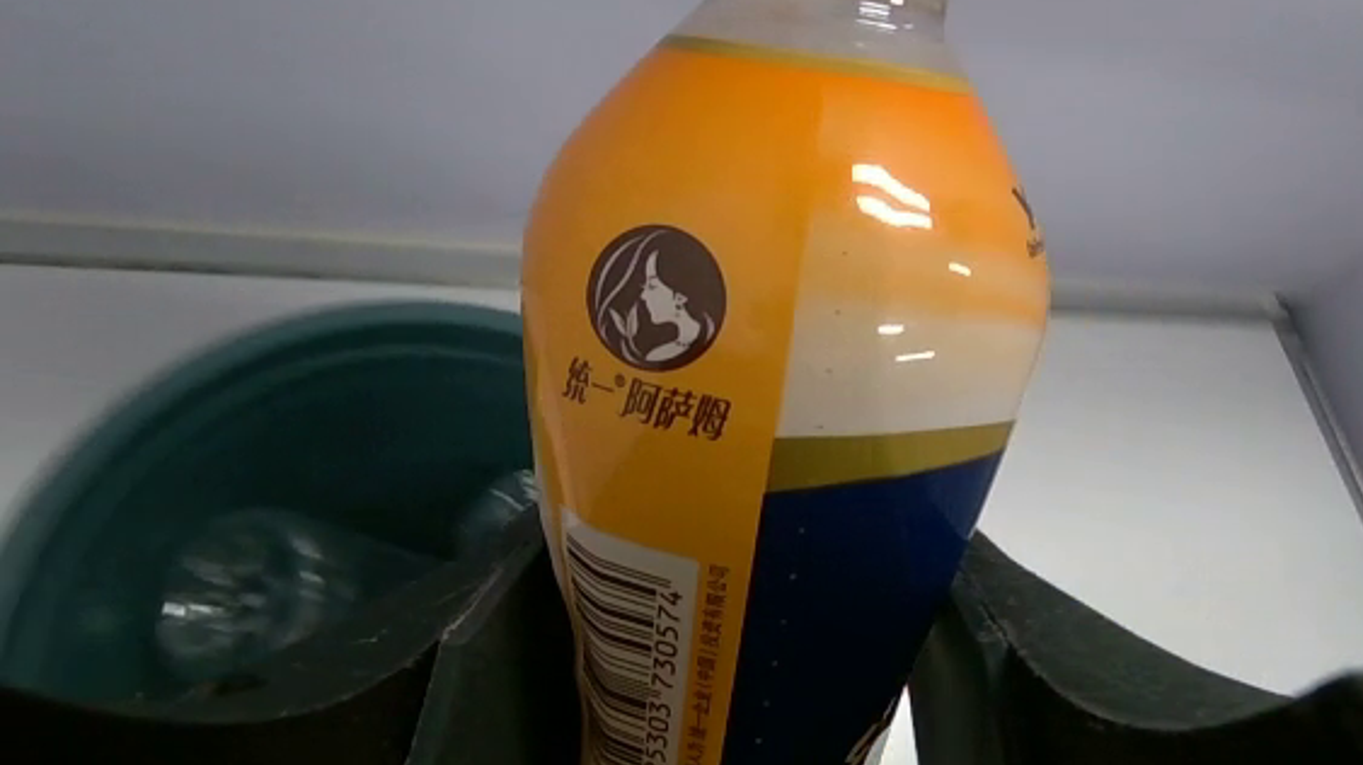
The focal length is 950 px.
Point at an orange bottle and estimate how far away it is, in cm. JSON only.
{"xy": [775, 340], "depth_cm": 8.0}
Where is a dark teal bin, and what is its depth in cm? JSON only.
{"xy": [219, 388], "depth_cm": 29.1}
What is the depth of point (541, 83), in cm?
52.0
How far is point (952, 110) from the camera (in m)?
0.090
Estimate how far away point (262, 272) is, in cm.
57.6
